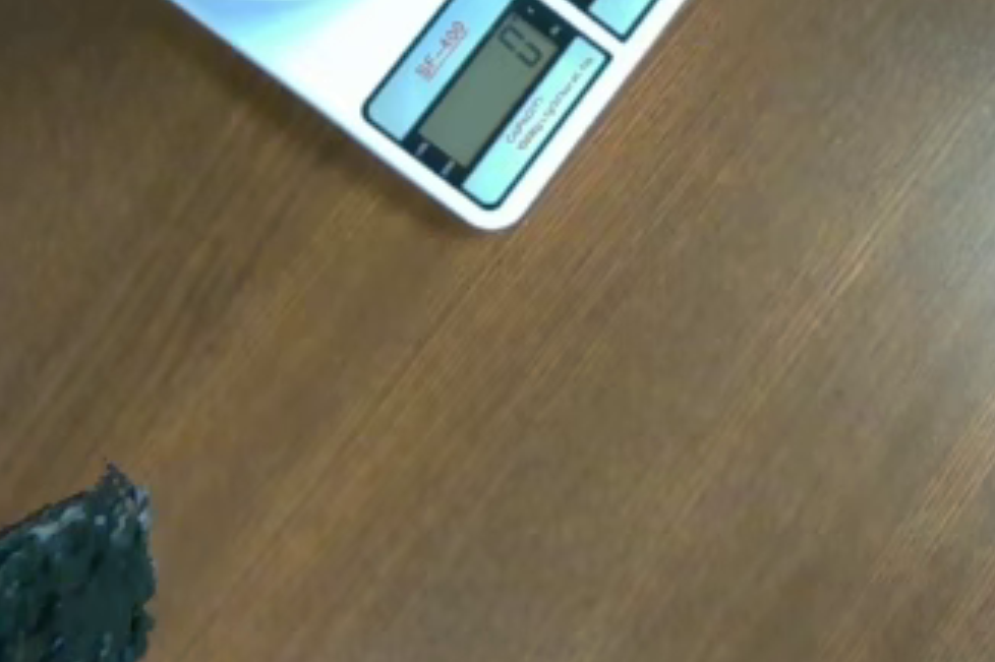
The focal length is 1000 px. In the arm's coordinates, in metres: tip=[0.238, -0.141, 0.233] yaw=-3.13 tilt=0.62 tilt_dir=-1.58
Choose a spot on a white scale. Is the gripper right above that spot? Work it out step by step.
White scale: pixel (462, 56)
Going straight down, the gripper lands at: (605, 423)
Gap right in the picture ≈ -0.050 m
Gap up in the picture ≈ 0.121 m
Picture right, in the arm's axes = (cos(yaw), sin(yaw)) = (cos(-3.13), sin(-3.13)) = (-1.000, -0.012)
Picture up, in the arm's axes = (-sin(yaw), cos(yaw)) = (0.012, -1.000)
Move = gap right · picture right + gap up · picture up = -0.050 · (-1.000, -0.012) + 0.121 · (0.012, -1.000) = (0.051, -0.120) m
Target = tip + move = (0.238, -0.141) + (0.051, -0.120) = (0.289, -0.261) m
Length of the move = √(0.051² + (-0.120)²) = 0.130 m
Lined up (within 0.02 m)? 0.130 ≥ 0.02, so no
